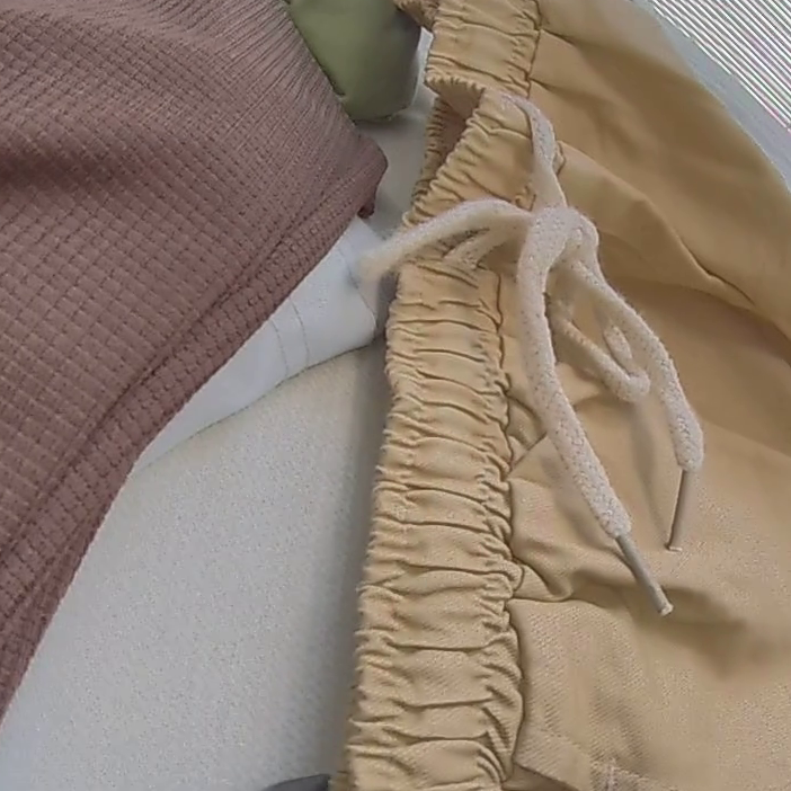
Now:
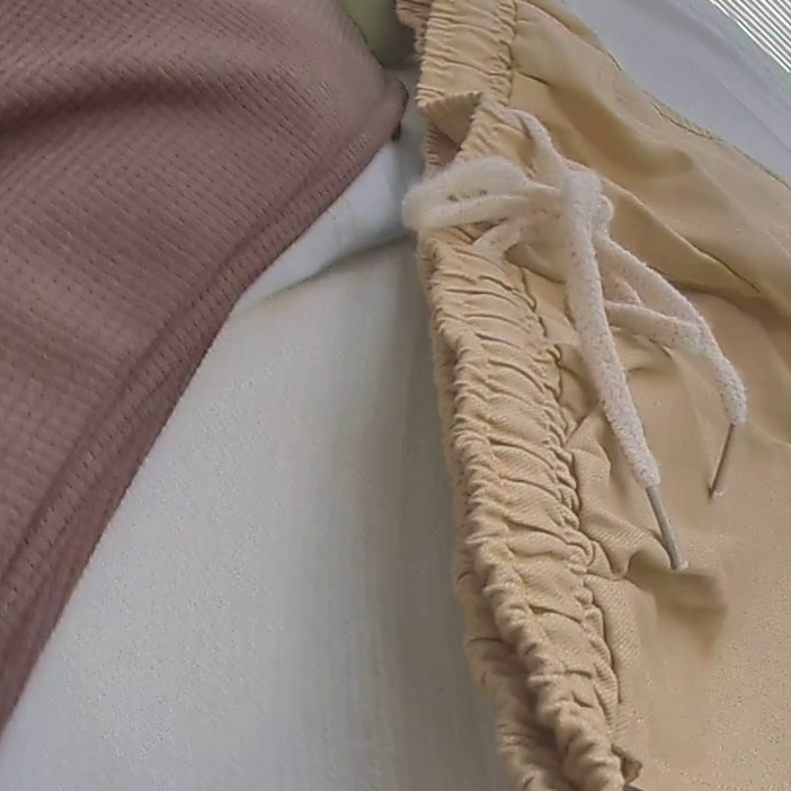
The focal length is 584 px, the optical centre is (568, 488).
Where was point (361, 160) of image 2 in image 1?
[312, 253]
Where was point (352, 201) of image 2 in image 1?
[300, 305]
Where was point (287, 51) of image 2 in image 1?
[217, 108]
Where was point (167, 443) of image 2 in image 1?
[46, 660]
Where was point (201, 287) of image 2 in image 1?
[72, 454]
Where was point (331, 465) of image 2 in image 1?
[269, 677]
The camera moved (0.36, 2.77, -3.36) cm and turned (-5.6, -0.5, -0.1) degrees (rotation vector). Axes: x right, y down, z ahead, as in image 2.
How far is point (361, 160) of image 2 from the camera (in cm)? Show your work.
Match in image 1: (312, 253)
Lens distortion: too large to triangulate
Depth by eye ≈ 13.4 cm
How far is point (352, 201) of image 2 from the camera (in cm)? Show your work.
Match in image 1: (300, 305)
Lens distortion: too large to triangulate
Depth by eye ≈ 13.7 cm
